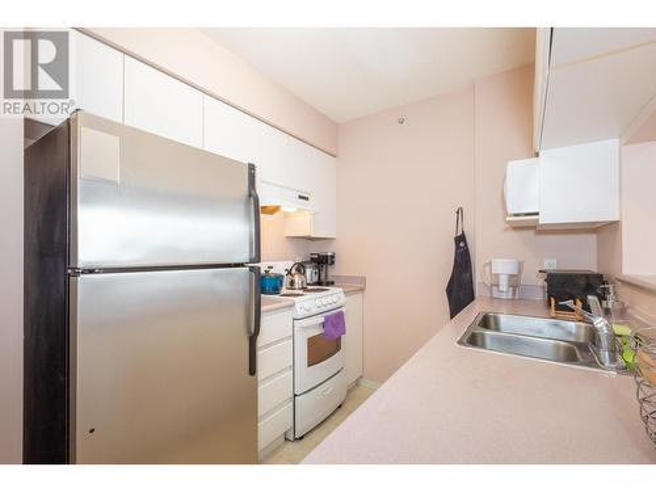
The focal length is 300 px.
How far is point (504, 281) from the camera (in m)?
1.97
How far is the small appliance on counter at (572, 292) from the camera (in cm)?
159.5
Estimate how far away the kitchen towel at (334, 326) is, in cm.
217.6
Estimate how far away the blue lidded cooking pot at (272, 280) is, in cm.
222.3
